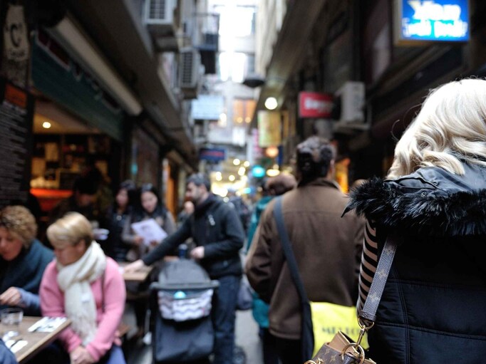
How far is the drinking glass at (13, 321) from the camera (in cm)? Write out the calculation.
Edge pixels: (11, 308), (11, 338)
Actual span ≈ 21.2 cm
Span in pixels = 338 - 308 = 30 px
Focal length ≈ 380 px
Depth = focal length · actual span / span in pixels = 380 · 21.2 / 30 = 268.5 cm
